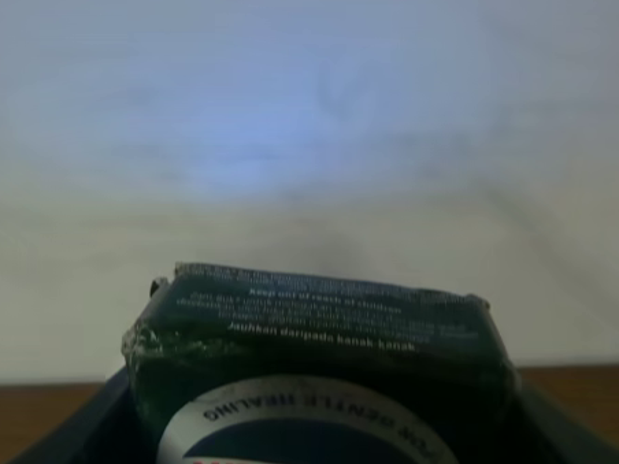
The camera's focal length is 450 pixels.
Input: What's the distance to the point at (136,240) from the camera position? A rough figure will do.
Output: 20 centimeters
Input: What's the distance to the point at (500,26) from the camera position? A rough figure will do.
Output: 16 centimeters
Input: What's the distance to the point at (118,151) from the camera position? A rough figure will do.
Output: 18 centimeters
